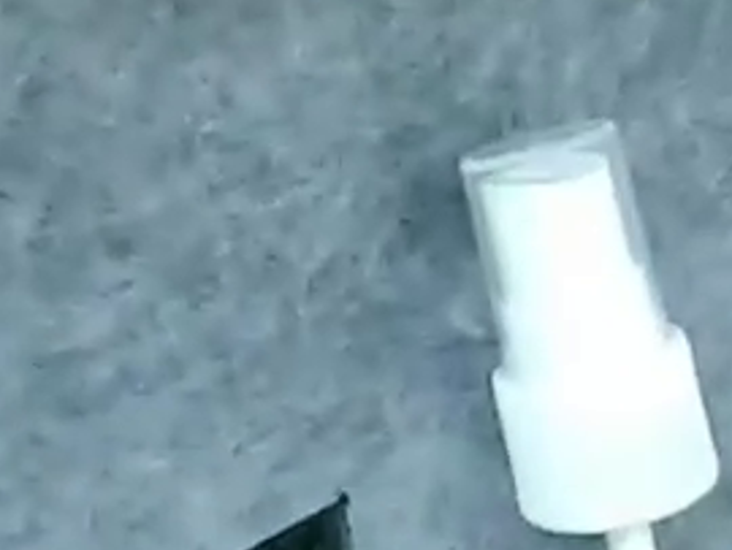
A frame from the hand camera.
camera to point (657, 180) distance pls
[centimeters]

13.8 centimeters

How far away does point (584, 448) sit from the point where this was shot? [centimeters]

13.3 centimeters

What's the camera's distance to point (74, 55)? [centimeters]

14.1 centimeters

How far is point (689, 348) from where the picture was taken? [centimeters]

14.3 centimeters

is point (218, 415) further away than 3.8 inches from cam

yes

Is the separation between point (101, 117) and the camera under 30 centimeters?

yes

